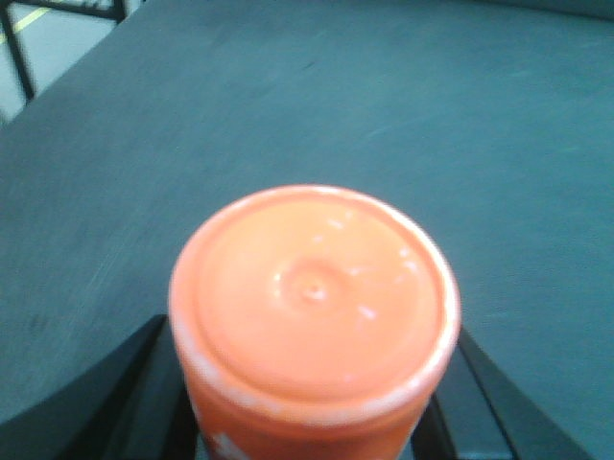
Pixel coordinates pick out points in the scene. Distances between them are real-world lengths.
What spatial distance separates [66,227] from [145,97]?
149mm

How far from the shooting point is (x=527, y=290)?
27.9 centimetres

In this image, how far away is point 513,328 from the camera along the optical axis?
0.26 metres

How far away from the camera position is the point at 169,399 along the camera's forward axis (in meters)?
0.08

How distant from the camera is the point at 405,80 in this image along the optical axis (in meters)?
0.44

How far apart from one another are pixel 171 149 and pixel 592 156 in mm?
320

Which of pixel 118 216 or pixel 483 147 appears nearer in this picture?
pixel 118 216

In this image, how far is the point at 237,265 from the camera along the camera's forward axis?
0.272 feet

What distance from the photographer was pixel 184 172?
0.33 m

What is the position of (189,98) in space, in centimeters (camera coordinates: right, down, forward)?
(-8.8, -9.2, 39.6)

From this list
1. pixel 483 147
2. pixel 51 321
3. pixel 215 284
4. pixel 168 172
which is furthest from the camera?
pixel 483 147

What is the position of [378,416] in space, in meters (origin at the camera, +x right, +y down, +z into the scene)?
(0.012, 0.030, 0.069)

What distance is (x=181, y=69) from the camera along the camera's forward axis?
1.422ft

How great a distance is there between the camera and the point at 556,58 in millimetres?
483

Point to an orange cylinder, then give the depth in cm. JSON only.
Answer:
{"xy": [316, 298], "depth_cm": 7.9}

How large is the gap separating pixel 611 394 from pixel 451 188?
15.3 cm

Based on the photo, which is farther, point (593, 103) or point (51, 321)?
point (593, 103)

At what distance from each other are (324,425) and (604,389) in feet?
0.77
